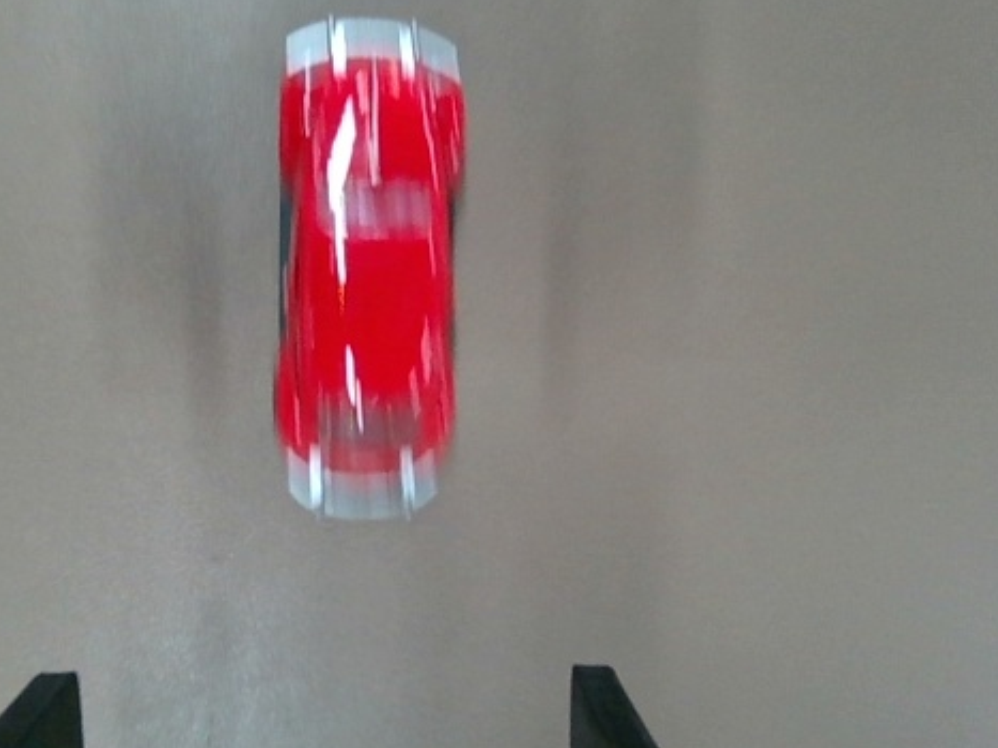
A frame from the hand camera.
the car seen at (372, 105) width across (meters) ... 0.039
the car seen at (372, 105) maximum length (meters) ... 0.128
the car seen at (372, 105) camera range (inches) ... 7.0
